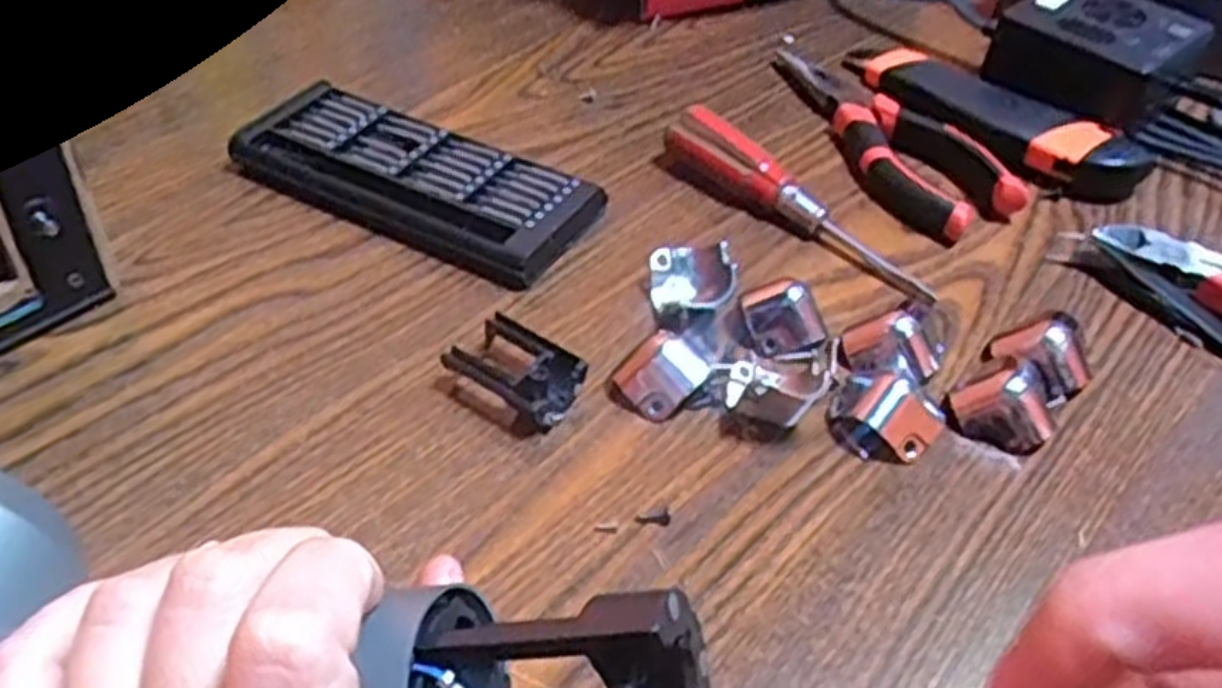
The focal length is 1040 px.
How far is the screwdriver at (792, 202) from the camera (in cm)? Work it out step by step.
Edge pixels: (674, 121), (934, 302)
Physical size parallel to the image plane ≈ 13.7 cm
Apparent size = √((934 - 674)² + (302 - 121)²) = 317 px
Depth = focal length · physical size / apparent size = 1040 · 13.7 / 317 = 44.9 cm
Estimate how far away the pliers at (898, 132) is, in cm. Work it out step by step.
Edge pixels: (772, 64), (1029, 202)
Physical size parallel to the image plane ≈ 13.7 cm
Apparent size = √((1029 - 772)² + (202 - 64)²) = 292 px
Depth = focal length · physical size / apparent size = 1040 · 13.7 / 292 = 48.8 cm
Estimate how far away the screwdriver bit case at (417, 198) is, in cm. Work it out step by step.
Edge pixels: (250, 122), (572, 244)
Physical size parallel to the image plane ≈ 14.9 cm
Apparent size = √((572 - 250)² + (244 - 122)²) = 344 px
Depth = focal length · physical size / apparent size = 1040 · 14.9 / 344 = 45.0 cm
